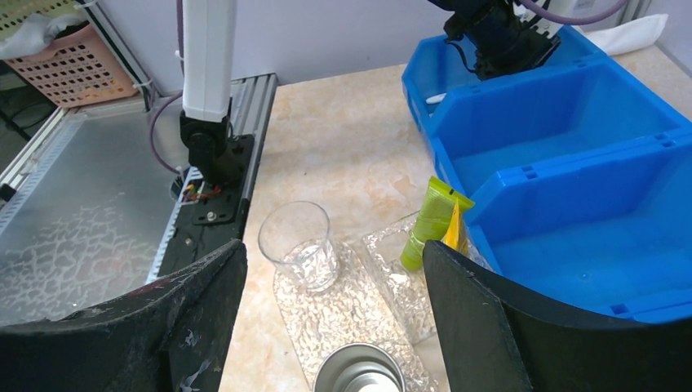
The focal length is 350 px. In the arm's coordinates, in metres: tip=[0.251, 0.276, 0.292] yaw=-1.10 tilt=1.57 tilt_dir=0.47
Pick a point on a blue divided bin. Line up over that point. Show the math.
Blue divided bin: pixel (580, 226)
Where the gripper would land: (385, 391)
Gap right in the image ≈ 0.251 m
Gap up in the image ≈ 0.167 m
Image right, in the arm's axes = (cos(yaw), sin(yaw)) = (cos(-1.10), sin(-1.10)) = (0.454, -0.891)
Image up, in the arm's axes = (-sin(yaw), cos(yaw)) = (0.891, 0.454)
Move = gap right × image right + gap up × image up = 0.251 × (0.454, -0.891) + 0.167 × (0.891, 0.454) = (0.263, -0.148) m
Target = tip + move = (0.251, 0.276) + (0.263, -0.148) = (0.514, 0.128) m
Length of the move = √(0.263² + (-0.148)²) = 0.302 m
Lined up already (within 0.02 m)? 0.302 ≥ 0.02, so no
